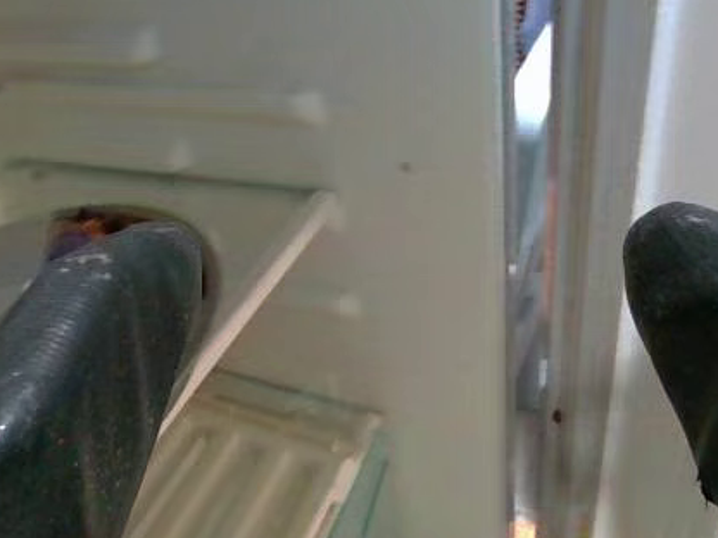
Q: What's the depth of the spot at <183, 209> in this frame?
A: 383 mm
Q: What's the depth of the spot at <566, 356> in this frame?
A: 384 mm
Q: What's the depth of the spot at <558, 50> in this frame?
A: 276 mm
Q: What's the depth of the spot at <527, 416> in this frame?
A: 433 mm
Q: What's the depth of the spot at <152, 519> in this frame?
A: 410 mm
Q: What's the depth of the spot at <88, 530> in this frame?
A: 70 mm
